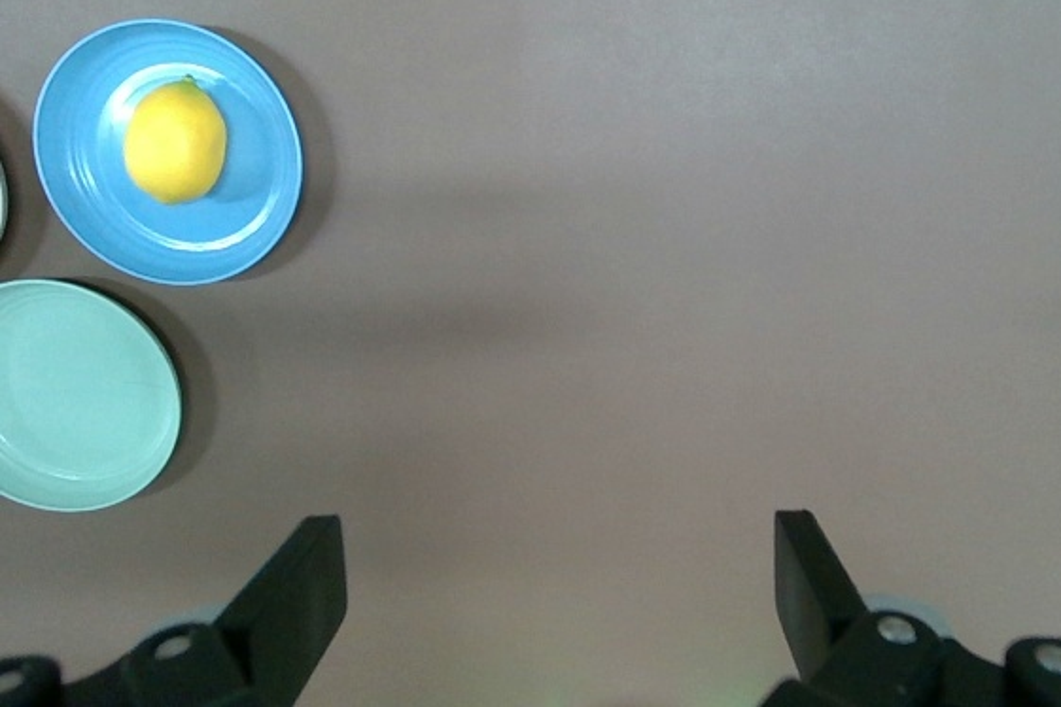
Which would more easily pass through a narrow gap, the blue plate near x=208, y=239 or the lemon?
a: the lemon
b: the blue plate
a
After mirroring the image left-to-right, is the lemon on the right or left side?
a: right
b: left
a
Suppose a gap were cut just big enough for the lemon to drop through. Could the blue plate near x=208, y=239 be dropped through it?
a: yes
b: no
b
